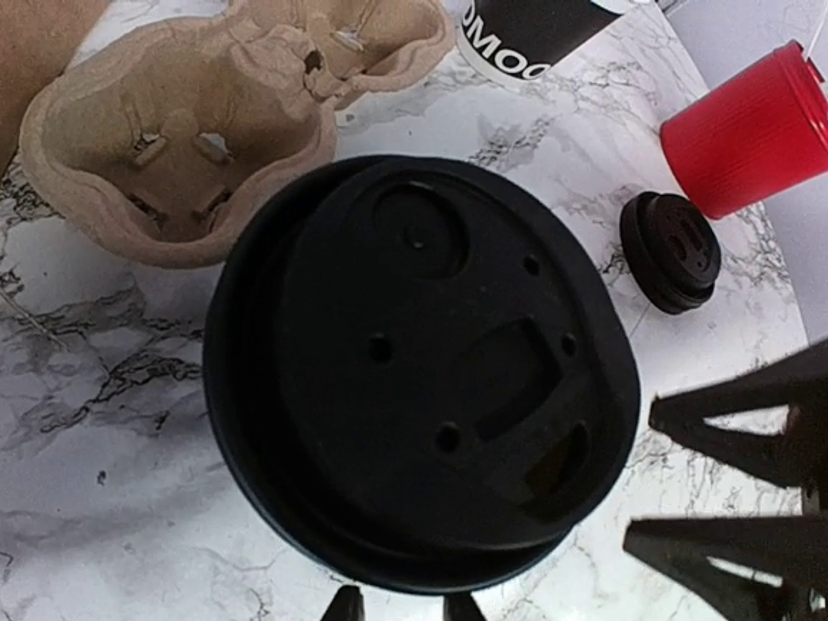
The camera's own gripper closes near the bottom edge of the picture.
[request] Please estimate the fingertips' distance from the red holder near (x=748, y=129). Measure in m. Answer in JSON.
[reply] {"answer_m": 0.401}
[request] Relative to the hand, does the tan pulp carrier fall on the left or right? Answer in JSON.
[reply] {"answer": "left"}
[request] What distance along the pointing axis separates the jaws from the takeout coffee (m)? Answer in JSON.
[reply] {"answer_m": 0.012}
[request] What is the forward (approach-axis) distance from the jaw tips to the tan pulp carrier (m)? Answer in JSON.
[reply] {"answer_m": 0.143}
